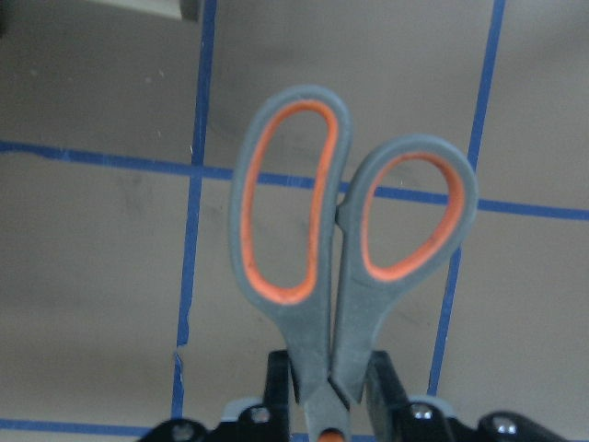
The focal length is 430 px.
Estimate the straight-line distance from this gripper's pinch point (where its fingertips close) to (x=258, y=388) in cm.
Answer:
25.4

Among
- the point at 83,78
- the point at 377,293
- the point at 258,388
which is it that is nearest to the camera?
the point at 377,293

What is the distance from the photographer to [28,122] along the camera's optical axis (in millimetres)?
336

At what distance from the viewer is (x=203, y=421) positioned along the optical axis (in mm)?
392

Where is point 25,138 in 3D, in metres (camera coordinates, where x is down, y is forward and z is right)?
(-0.067, 0.337, -0.214)

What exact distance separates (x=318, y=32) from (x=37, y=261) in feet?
0.980

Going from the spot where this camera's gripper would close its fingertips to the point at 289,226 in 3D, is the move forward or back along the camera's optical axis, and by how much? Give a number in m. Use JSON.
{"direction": "forward", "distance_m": 0.211}

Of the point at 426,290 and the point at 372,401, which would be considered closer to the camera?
the point at 372,401

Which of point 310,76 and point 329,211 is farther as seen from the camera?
point 310,76

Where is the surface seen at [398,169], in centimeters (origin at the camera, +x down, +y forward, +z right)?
(-4.6, 37.3, 9.0)

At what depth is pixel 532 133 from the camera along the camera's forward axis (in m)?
0.380

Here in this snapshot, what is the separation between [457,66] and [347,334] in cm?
30.6

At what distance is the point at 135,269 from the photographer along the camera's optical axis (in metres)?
0.363

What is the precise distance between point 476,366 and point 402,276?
32.9 cm

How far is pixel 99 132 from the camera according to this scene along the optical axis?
0.343 m

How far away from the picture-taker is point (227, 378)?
1.271ft

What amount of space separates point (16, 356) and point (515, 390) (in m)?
0.464

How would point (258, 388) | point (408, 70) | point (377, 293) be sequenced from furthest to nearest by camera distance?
point (258, 388) → point (408, 70) → point (377, 293)

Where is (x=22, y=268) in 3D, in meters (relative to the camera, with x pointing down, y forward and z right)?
(0.038, 0.353, -0.226)

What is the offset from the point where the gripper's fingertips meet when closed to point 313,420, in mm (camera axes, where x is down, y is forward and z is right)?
(11, -11, -6)

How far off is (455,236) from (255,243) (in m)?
0.243

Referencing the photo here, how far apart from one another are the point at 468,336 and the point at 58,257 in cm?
37.4

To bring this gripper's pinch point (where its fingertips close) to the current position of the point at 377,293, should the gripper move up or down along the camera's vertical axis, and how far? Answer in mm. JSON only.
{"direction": "up", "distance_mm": 35}

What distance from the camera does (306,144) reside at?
36.1 centimetres

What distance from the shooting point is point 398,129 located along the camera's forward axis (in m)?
0.367

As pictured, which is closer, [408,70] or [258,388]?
[408,70]

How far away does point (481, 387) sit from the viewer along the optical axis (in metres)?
0.416
